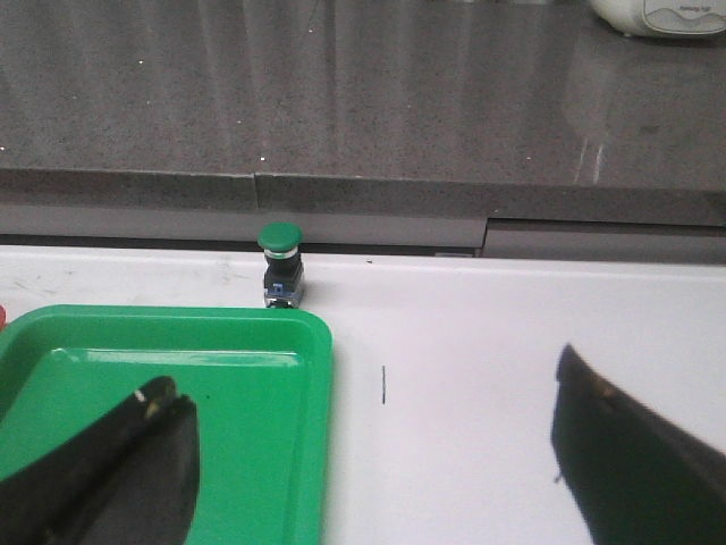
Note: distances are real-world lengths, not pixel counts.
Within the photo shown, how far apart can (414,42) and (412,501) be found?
0.65 metres

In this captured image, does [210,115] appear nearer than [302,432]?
No

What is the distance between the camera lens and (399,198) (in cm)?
53.1

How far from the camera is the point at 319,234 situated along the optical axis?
22.81 inches

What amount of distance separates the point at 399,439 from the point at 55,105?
521 mm

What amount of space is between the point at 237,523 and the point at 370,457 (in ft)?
0.33

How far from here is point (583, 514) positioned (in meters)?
0.10

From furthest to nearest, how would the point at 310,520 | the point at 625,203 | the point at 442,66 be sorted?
the point at 442,66
the point at 625,203
the point at 310,520

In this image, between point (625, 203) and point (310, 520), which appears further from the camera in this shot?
point (625, 203)

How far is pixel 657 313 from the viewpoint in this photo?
0.52 metres

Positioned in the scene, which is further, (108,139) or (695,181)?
(108,139)

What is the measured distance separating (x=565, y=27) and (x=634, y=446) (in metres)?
0.93

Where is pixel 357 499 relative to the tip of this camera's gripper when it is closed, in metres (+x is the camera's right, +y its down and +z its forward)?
(-0.004, 0.128, 0.260)

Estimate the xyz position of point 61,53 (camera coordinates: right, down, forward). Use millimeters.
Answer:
(-392, -271, 743)

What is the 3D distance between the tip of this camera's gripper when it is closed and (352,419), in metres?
0.32

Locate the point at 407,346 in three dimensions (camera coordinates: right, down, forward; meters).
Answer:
(0.042, 0.076, 0.483)

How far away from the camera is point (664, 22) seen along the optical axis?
0.81 metres

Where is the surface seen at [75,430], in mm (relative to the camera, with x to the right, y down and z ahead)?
(-207, 125, 410)

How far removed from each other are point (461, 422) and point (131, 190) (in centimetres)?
36.6

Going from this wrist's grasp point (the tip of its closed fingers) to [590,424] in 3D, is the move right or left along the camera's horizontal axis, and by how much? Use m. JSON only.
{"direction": "right", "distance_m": 0.038}

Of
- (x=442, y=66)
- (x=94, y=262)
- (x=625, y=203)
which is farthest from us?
(x=442, y=66)

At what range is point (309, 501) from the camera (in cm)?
34.4

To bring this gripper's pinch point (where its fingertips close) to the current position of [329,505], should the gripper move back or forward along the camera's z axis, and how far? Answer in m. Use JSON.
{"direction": "forward", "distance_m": 0.256}

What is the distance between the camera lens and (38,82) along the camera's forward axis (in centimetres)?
67.3

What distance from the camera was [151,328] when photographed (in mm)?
464

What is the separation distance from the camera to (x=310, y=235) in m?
0.58

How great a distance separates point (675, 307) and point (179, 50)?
674 mm
